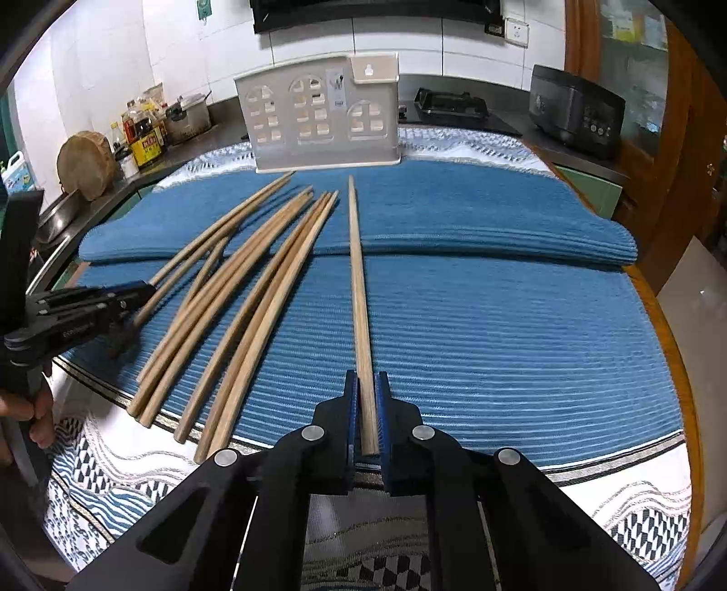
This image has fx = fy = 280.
### Depth comparison between the surface at [273, 200] and the surface at [333, 465]: which is farther?
surface at [273, 200]

### Which of the point seen at [318, 123] or the pot seen at [191, 120] is the shorter distance from the camera?
point seen at [318, 123]

### How far back is the surface at [528, 227] relative to the surface at [255, 404], as seen by the camera? Report lengths in m. Round it.
0.05

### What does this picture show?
It shows black grippers at a kitchen table where wooden sticks lie on a blue mat in front of a grey plastic container.

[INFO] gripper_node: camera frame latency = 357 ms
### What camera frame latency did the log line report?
The log reported a camera frame latency of 357 ms.

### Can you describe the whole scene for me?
A kitchen table is covered with a patterned cloth and a blue ribbed mat, with several thin wooden sticks and a grey plastic container on it. A black gripper holds or reaches for one stick in the middle, while another gripper comes in from the left with a hand near it. Behind the table is a counter with a stove, a black appliance, bottles and a metal pot.

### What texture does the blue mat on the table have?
The blue mat has a ribbed texture with fine parallel lines.

